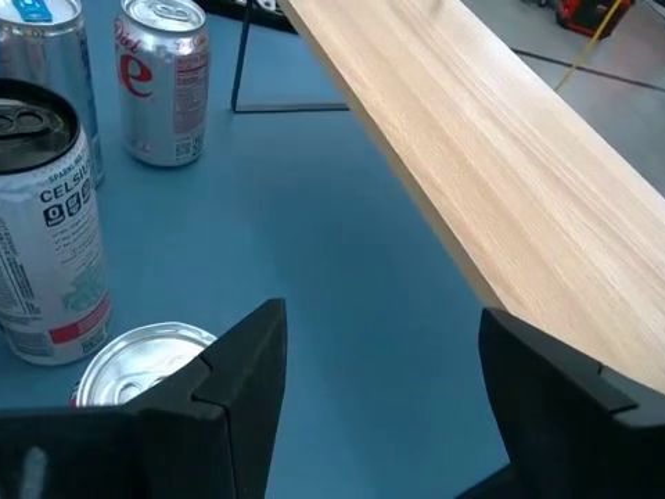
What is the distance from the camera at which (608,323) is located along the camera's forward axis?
20.9 centimetres

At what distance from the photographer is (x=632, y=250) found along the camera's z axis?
255 millimetres

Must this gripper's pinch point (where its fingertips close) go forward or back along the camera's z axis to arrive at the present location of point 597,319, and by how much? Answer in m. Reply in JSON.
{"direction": "forward", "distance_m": 0.100}

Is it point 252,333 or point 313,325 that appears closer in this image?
point 252,333

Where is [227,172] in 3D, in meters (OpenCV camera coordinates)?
(-0.095, -0.070, 0.414)

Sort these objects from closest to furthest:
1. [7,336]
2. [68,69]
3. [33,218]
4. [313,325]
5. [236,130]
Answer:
[33,218] < [7,336] < [68,69] < [313,325] < [236,130]

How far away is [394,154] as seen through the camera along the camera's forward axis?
250 millimetres

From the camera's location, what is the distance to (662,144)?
286.9 centimetres

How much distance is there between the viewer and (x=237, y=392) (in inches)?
2.53

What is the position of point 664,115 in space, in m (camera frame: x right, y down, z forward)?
(2.480, -1.000, 3.232)

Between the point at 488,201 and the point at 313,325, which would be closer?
the point at 488,201

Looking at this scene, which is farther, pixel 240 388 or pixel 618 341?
pixel 618 341

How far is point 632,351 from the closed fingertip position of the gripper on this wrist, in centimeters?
15.7

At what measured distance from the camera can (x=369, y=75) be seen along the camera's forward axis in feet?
0.966

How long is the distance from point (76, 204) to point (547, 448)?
0.625 ft

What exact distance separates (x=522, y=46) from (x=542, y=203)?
142.00 inches

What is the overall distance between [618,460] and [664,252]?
0.863 feet

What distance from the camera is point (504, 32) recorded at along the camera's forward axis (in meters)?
3.392

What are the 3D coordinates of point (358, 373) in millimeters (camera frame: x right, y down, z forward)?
(19, 89, 319)

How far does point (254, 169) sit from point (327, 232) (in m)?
0.095

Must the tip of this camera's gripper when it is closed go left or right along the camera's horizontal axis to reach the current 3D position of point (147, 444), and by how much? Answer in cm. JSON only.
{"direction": "left", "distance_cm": 3.1}

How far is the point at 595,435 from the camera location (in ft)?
0.209

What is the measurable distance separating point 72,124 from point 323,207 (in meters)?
0.257

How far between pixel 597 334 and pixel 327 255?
0.733ft

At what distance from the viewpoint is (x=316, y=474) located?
0.268m

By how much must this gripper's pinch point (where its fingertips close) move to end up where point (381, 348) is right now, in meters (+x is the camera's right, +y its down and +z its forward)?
(0.023, 0.056, 0.229)

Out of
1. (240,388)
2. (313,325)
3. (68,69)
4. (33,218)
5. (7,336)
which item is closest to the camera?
(240,388)
